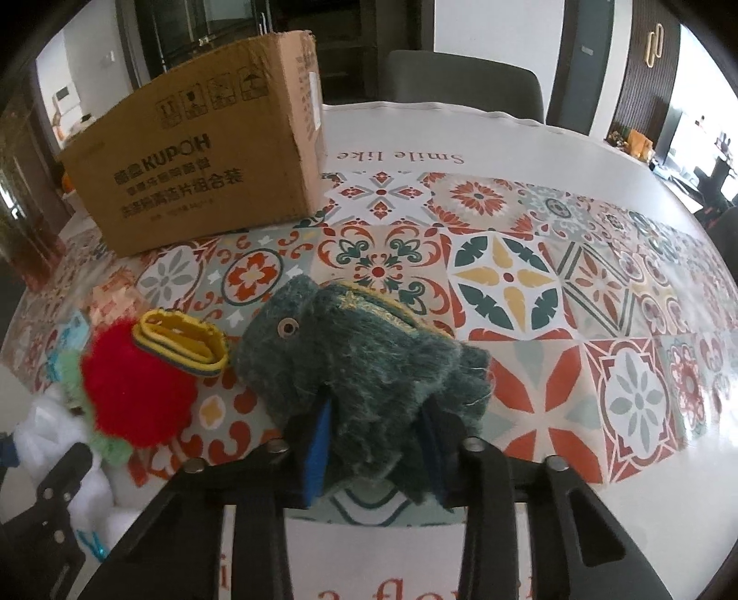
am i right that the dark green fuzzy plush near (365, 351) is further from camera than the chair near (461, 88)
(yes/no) no
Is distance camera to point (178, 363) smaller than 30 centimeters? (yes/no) yes
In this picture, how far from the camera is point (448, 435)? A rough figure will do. 8 centimeters, roughly.
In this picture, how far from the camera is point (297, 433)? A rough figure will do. 8 centimeters, roughly.
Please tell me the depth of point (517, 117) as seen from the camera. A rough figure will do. 44 centimeters.
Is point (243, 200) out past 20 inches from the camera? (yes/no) no
